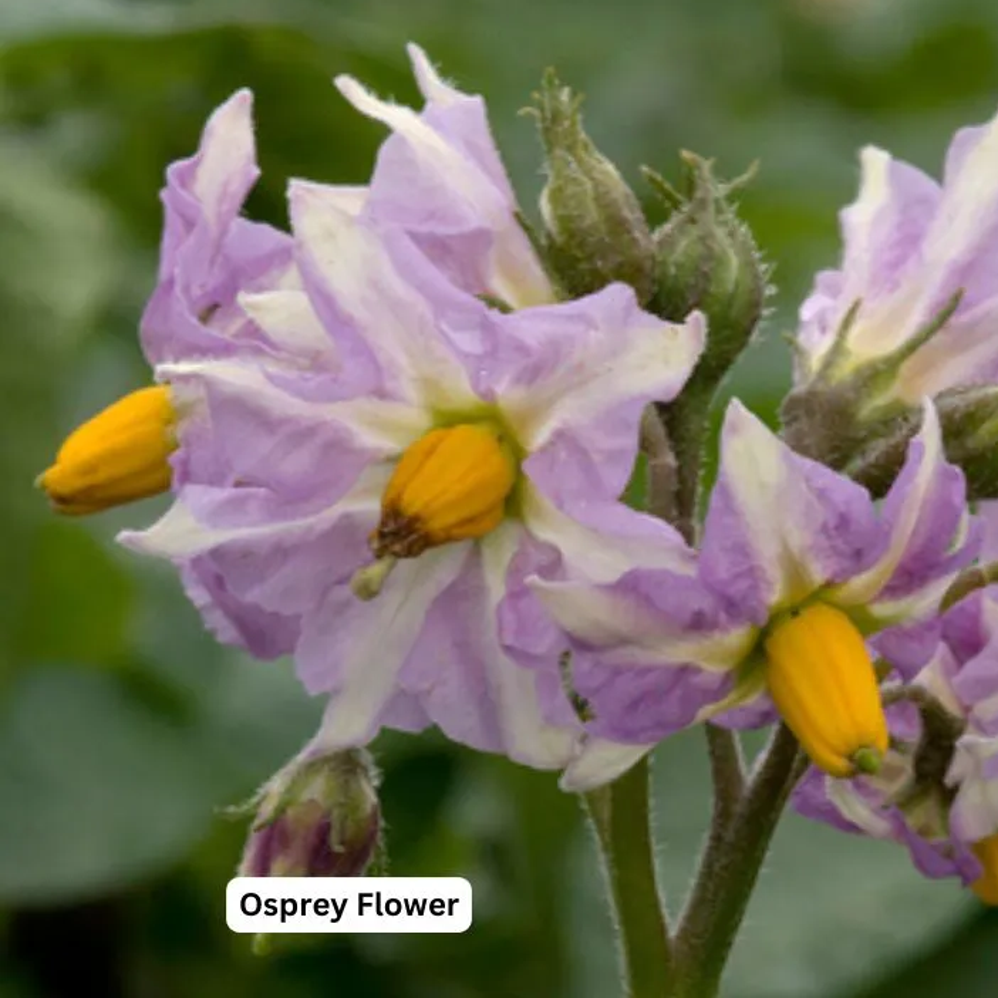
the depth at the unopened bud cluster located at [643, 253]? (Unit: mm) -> 188
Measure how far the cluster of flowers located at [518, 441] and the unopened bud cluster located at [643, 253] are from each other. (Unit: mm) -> 14
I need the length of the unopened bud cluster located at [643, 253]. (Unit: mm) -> 18
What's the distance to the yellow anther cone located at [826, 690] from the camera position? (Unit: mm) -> 174
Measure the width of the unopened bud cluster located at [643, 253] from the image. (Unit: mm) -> 11
